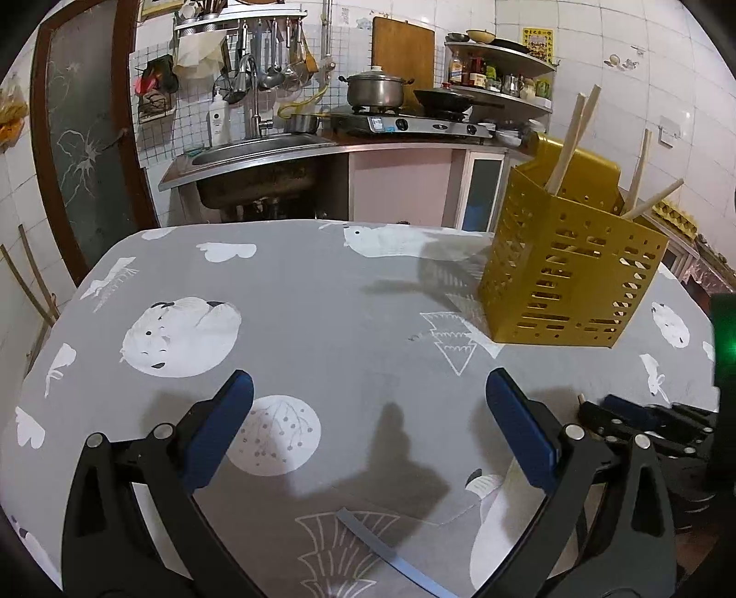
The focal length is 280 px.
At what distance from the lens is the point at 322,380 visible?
185 millimetres

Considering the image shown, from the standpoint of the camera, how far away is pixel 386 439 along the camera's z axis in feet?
0.508

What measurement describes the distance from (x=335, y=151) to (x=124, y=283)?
2.510 ft

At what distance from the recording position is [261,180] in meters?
0.843

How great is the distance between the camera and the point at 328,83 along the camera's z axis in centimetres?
112.4

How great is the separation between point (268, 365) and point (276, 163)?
0.835 m

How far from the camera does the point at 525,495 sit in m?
0.120

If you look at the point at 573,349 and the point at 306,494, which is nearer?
the point at 306,494

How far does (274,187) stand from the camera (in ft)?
2.905

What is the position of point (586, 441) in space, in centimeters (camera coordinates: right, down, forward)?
(6.5, 4.4, 5.7)

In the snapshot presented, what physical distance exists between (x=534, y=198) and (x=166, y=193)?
1.468 meters

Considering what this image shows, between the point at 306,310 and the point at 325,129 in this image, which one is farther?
the point at 325,129

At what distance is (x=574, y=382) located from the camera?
0.182 meters

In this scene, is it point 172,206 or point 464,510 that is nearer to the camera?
point 464,510

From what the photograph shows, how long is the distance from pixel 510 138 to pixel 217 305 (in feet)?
5.574

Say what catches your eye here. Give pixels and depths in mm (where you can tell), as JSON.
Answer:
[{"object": "thin grey strip", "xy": [386, 551]}, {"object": "grey patterned tablecloth", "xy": [321, 312], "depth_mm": 235}, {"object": "pot", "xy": [374, 90], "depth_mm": 945}, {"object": "sink", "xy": [256, 151]}, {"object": "yellow perforated utensil holder", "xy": [570, 276], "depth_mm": 173}]

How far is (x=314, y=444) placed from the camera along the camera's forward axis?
149mm

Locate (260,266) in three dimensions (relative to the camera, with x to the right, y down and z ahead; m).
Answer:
(-0.113, -0.028, 0.283)
